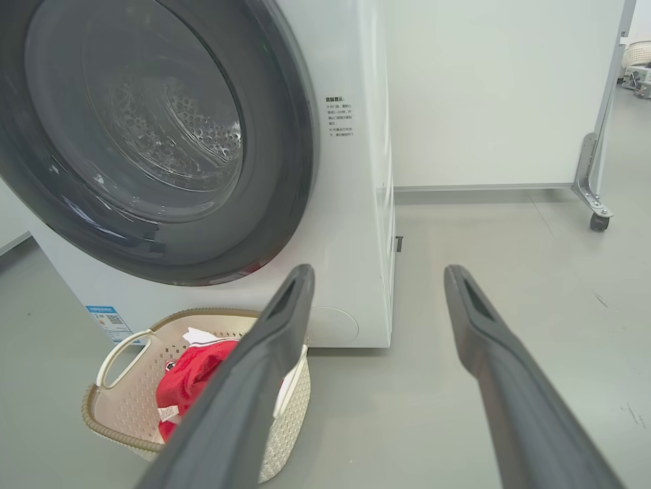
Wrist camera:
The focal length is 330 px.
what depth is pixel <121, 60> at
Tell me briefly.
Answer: Measured from the camera, pixel <121, 60> is 454mm away.
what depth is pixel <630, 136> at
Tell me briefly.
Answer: Measured from the camera, pixel <630, 136> is 1458mm away.
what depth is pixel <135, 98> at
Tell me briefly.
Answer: Measured from the camera, pixel <135, 98> is 484mm away.
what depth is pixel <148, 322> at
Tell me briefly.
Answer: Measured from the camera, pixel <148, 322> is 676mm away.
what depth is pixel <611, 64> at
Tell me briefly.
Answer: Measured from the camera, pixel <611, 64> is 790mm away.
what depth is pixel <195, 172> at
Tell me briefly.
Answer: Measured from the camera, pixel <195, 172> is 515mm away.
